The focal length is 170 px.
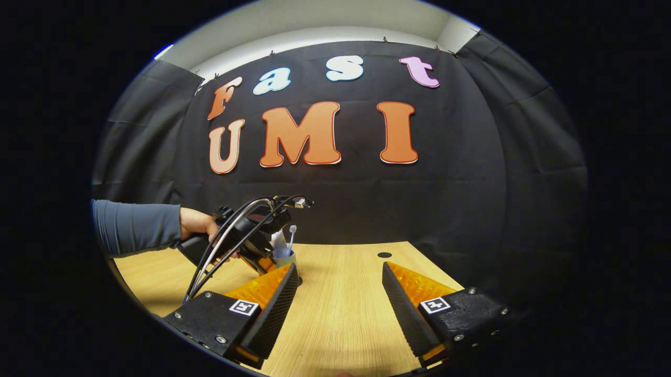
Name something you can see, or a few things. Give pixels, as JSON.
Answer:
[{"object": "cup", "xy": [287, 260]}]

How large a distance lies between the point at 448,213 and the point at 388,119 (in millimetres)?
517

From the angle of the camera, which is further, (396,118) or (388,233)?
(388,233)

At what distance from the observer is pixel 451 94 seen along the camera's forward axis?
1.758 feet

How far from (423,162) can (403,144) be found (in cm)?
11.5

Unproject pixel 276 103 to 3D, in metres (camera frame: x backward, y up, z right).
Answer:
(-0.654, 0.483, -0.286)

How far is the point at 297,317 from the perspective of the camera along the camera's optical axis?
0.256m

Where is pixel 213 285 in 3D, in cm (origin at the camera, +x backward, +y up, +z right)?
(-31.8, -31.1, -36.6)

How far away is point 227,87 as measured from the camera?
2.275 ft

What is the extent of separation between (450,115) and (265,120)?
2.792 ft

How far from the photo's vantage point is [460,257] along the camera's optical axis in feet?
1.991

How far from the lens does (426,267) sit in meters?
0.427

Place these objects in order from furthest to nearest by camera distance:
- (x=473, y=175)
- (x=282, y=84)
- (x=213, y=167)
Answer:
1. (x=213, y=167)
2. (x=282, y=84)
3. (x=473, y=175)

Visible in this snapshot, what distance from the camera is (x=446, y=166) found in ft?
1.918

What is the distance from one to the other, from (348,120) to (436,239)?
2.271 feet

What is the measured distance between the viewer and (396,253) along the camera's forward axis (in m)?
0.562

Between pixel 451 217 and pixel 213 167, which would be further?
pixel 213 167

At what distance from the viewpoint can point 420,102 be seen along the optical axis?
0.568 meters
